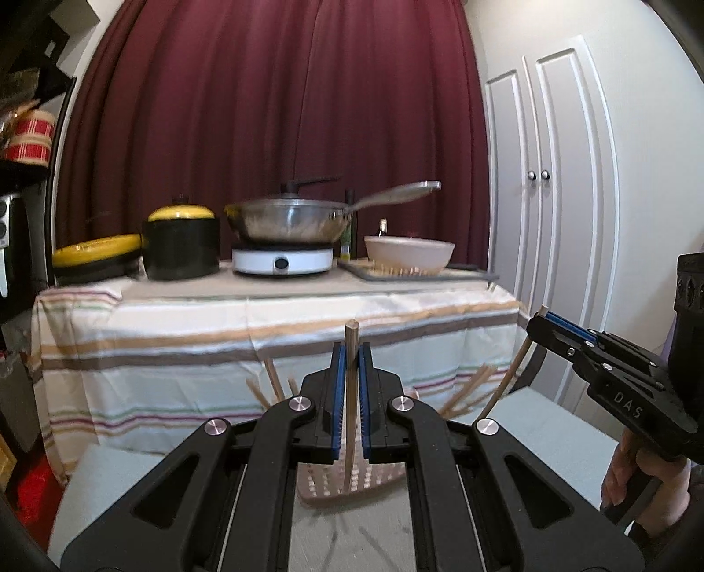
Which one is less deep in the scene, the spot at x=363, y=485 or the spot at x=157, y=286?

The spot at x=363, y=485.

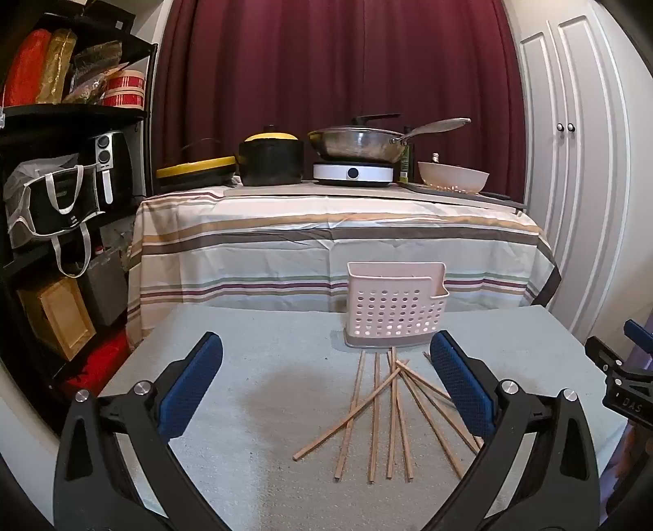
Which one is less deep in the scene, the spot at x=285, y=355 or the spot at x=541, y=269?

The spot at x=285, y=355.

